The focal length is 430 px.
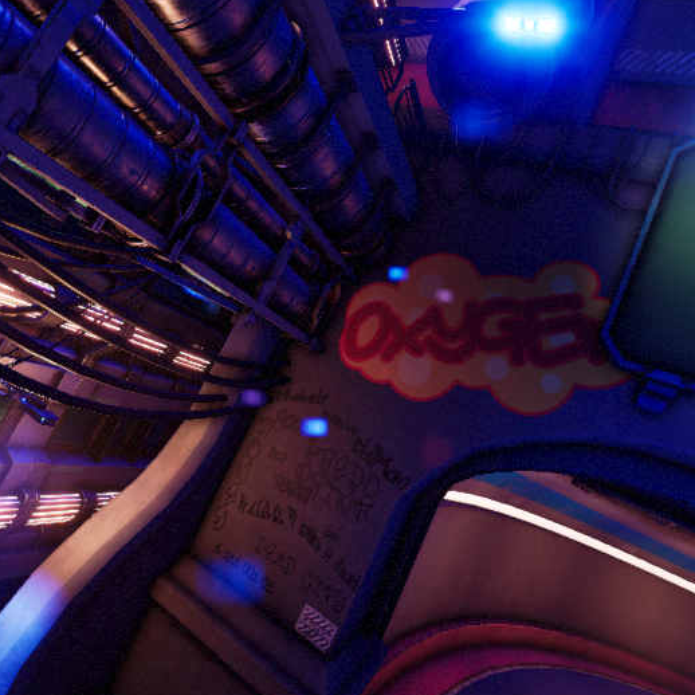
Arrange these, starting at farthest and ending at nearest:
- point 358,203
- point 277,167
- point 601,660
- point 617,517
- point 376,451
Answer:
1. point 601,660
2. point 617,517
3. point 376,451
4. point 358,203
5. point 277,167

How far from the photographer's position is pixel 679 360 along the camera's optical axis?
27.3 feet

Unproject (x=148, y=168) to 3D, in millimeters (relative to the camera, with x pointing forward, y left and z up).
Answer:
(6135, 2808, 2543)

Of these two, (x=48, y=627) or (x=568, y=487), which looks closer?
(x=48, y=627)

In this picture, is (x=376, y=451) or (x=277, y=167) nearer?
(x=277, y=167)

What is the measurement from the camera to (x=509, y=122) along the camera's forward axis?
9.13m

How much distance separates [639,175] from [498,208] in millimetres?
3280

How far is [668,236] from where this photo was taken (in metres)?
9.00

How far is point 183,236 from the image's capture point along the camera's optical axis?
679cm

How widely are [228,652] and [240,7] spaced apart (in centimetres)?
1216

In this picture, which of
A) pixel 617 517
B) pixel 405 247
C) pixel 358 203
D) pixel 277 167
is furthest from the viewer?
pixel 617 517

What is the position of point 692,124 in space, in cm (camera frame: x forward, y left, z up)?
(1201, -1007, 651)

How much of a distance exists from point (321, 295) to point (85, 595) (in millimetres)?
8014

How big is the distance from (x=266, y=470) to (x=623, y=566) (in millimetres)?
36292

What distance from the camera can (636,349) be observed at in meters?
8.65

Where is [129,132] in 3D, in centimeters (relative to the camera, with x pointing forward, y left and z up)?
(583, 292, 290)

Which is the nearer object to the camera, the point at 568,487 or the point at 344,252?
the point at 344,252

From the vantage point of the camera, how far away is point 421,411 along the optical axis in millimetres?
10512

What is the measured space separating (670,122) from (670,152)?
12.6 feet

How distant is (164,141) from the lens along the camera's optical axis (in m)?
7.18

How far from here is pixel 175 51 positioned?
5.58m

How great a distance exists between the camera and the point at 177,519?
10.8 meters

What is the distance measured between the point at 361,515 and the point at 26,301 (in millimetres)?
8440
